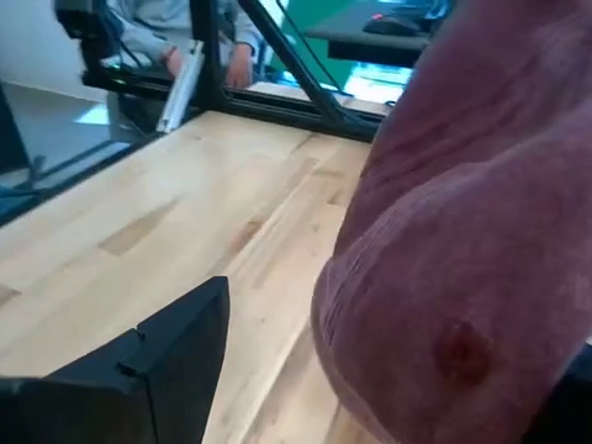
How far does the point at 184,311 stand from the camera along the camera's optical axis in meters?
0.08

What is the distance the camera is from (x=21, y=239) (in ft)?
1.25

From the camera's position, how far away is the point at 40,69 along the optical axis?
132.17 inches

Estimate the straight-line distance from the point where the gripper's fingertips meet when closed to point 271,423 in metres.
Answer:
0.18

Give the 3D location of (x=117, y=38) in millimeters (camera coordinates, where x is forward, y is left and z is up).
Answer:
(739, 334, 343)

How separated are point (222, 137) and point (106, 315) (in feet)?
1.15

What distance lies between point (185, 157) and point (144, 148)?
0.212ft

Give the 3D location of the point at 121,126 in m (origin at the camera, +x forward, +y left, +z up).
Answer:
(1.496, 0.660, 0.362)

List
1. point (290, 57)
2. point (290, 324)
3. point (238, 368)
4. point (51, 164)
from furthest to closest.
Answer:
point (51, 164)
point (290, 57)
point (290, 324)
point (238, 368)

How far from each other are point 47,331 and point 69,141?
2888 mm

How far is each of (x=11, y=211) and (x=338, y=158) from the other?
1.296 feet

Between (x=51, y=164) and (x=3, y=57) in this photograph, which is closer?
(x=51, y=164)

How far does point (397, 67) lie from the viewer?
37.43 inches

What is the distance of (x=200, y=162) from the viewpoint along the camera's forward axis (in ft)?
1.73

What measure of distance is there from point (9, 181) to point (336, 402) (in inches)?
102.45

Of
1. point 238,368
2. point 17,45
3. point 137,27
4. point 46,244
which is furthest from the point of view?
point 17,45

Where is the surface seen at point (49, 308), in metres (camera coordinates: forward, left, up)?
(0.313, 0.196, -0.069)

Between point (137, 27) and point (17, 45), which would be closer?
point (137, 27)

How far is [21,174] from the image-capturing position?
2.33 metres

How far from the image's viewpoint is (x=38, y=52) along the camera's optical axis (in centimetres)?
325.7

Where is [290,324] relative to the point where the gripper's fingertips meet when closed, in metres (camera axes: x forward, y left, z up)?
(0.204, 0.014, -0.062)

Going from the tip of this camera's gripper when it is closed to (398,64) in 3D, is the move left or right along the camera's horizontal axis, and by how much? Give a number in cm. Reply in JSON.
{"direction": "right", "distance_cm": 23.4}

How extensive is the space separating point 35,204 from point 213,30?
36.8 cm

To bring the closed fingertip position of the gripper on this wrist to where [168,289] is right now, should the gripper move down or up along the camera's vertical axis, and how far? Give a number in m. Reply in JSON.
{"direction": "down", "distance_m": 0.038}

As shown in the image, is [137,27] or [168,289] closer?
[168,289]

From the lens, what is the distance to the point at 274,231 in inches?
16.25

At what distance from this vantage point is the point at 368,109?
0.72 metres
